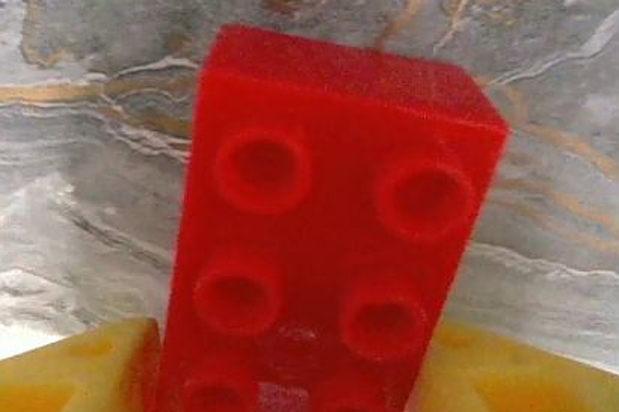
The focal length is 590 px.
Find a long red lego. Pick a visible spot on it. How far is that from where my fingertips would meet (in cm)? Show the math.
Where the fingertips would meet: at (272, 343), depth: about 9.3 cm
Long red lego: at (343, 163), depth: about 6.3 cm
Ahead = object depth - fingertip depth = 6.3 - 9.3 = -3.0 cm
Right of the fingertips: about 0.7 cm
Down from the fingertips: about -3.1 cm
Total distance = sqrt(ahead^2 + right^2 + down^2) = sqrt((-3.0)^2 + 0.7^2 + (-3.1)^2) = 4.4 cm
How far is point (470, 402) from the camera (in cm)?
6.4
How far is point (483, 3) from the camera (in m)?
0.072
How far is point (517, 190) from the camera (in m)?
0.082
